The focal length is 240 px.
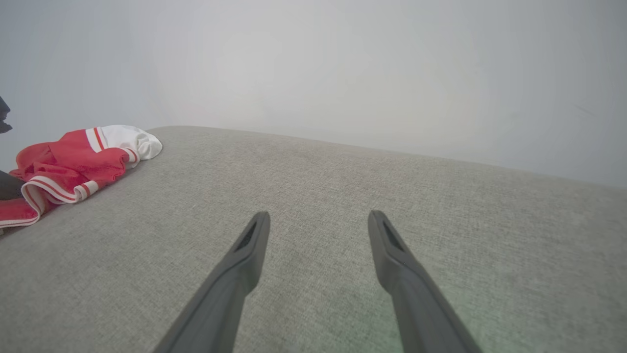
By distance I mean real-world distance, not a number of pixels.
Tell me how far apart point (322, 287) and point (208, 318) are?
0.083 meters

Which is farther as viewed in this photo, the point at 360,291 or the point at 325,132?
the point at 325,132

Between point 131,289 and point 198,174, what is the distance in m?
0.135

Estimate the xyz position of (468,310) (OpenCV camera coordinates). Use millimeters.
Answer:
(78, 67, 117)

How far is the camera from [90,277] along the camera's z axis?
164 mm

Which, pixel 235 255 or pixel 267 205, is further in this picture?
pixel 267 205

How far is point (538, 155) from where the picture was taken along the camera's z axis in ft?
1.069

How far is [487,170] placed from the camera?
217mm

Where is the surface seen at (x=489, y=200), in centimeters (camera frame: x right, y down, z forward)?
(13.6, 1.9, 18.3)

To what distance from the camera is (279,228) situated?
180 millimetres

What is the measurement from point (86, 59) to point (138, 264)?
2.887 feet

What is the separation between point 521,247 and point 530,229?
21 mm

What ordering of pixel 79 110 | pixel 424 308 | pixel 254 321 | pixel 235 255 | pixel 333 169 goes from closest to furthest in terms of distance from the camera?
pixel 424 308 < pixel 235 255 < pixel 254 321 < pixel 333 169 < pixel 79 110

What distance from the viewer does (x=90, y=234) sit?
20.2 centimetres

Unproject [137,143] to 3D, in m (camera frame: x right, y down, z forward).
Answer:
(-0.224, -0.041, 0.308)

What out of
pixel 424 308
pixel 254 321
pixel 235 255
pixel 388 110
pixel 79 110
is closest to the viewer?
pixel 424 308

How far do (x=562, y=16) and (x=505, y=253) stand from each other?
29.2cm

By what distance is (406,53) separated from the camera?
0.341 metres

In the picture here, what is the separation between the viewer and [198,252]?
0.170 metres

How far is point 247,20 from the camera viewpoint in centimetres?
43.3

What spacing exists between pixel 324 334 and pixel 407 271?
0.069 m

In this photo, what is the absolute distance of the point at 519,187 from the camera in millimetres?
193

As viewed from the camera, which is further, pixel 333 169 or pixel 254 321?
pixel 333 169
